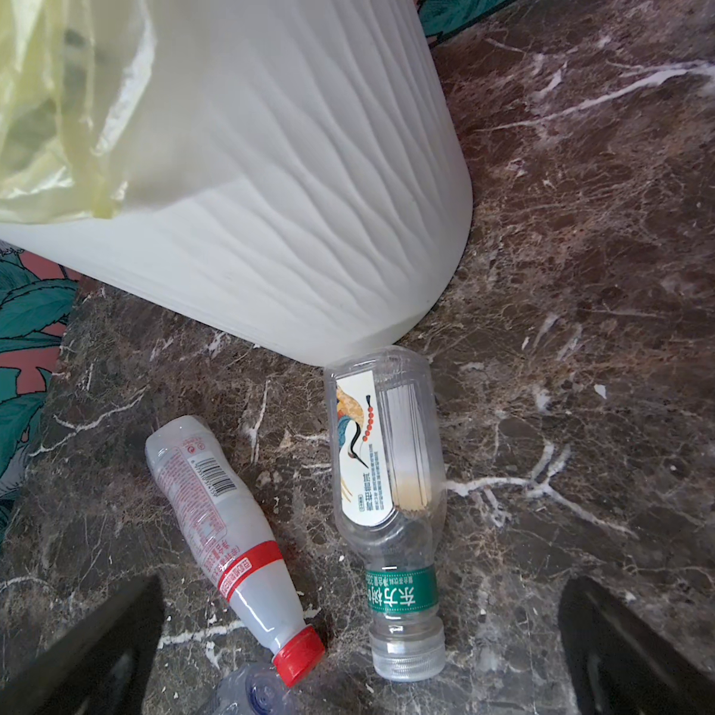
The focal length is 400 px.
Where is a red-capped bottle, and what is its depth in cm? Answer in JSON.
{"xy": [218, 515], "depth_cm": 28.3}
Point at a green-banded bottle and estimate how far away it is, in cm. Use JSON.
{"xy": [386, 470], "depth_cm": 21.4}
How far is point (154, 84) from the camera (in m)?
0.110
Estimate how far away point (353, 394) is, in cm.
23.0
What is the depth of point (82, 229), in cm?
15.5
